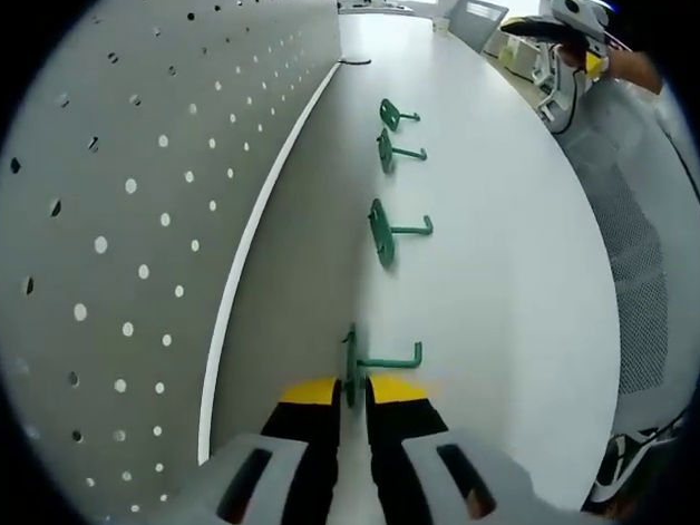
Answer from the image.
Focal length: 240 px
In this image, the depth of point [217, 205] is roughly 4.8 inches.
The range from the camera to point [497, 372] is 4.5 inches.
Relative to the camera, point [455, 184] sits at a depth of 6.9 inches.
